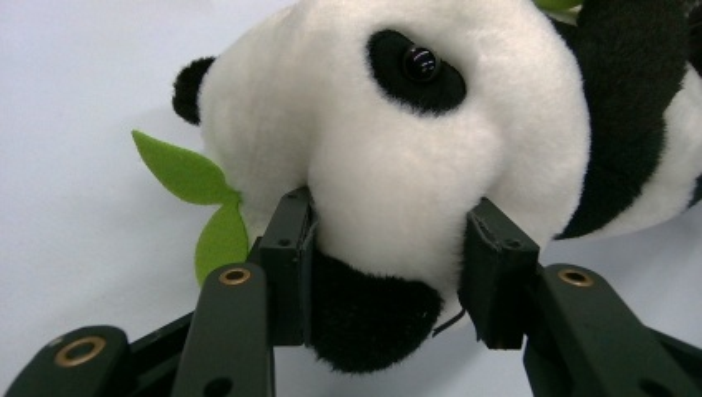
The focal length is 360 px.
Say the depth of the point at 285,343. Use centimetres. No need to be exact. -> The depth is 8 centimetres.
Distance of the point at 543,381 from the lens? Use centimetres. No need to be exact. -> Close to 7 centimetres.
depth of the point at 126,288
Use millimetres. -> About 132 millimetres.
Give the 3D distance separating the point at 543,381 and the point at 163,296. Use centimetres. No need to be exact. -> My estimate is 13 centimetres.
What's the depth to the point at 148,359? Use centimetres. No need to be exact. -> Roughly 6 centimetres.
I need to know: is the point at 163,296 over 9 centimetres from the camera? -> Yes.
